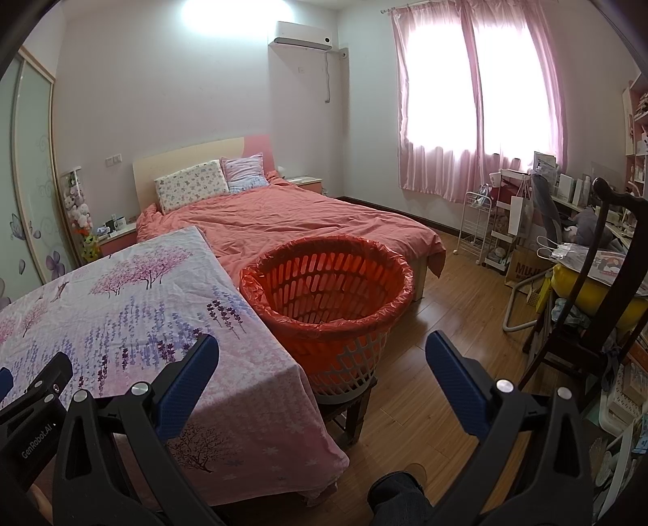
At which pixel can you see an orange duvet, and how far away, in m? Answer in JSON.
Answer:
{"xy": [292, 219], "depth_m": 1.452}

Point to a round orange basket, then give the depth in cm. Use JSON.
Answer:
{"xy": [328, 300], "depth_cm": 56.9}

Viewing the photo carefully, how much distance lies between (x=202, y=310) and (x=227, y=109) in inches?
101.86

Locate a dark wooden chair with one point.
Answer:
[583,308]

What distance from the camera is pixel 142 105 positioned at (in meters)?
1.532

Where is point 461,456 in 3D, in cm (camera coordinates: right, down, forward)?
(50.6, 70.1, 60.0)

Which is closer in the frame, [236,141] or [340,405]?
[340,405]

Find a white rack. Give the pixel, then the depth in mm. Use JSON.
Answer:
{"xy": [478, 231], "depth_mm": 2030}

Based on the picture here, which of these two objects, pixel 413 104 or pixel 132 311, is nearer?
pixel 132 311

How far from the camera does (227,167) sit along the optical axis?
7.214ft

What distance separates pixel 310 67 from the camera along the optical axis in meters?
2.410

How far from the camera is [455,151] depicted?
1.955 meters

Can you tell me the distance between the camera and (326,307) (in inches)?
22.67

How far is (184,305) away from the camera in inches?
12.46

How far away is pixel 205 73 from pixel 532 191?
10.093ft

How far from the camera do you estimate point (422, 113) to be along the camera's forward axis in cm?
207.9

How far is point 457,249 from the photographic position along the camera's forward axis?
199.7cm

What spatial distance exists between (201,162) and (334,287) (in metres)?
2.196

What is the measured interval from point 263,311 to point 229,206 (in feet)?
5.666

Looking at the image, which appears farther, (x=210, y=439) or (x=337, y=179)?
(x=337, y=179)

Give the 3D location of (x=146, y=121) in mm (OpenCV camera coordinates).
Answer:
(-1681, -1353, 1632)
